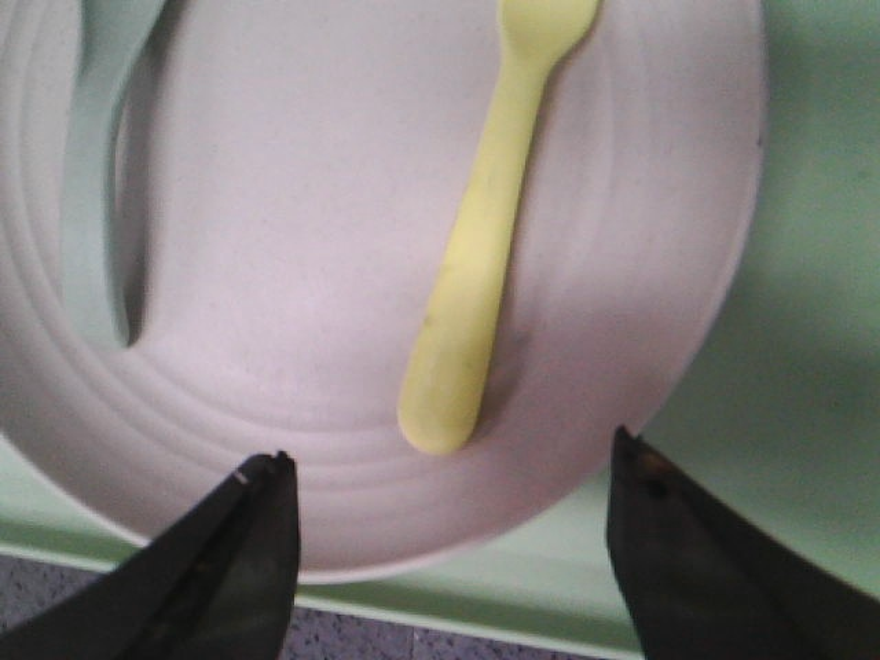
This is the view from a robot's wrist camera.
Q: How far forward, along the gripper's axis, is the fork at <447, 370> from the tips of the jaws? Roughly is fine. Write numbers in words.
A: seven centimetres
